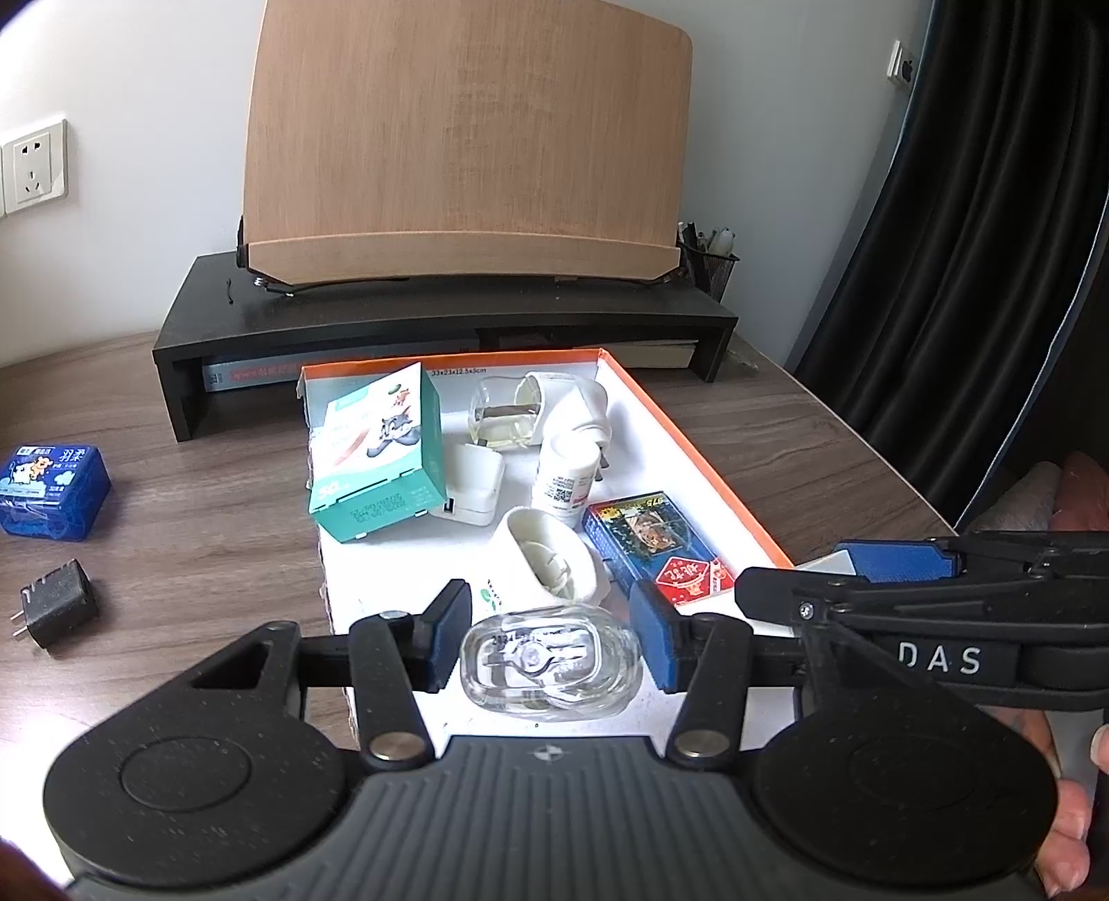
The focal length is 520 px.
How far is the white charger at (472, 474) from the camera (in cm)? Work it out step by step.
Actual size ≈ 4.7 cm
Opposite edges: (460, 523), (479, 446)
Apparent size = √((479 − 460)² + (523 − 446)²) = 79 px
Distance from the camera = focal length × actual size / apparent size = 520 × 4.7 / 79 = 30.9 cm
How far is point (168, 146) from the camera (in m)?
0.304
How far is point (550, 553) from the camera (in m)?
0.236
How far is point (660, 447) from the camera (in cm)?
34.4
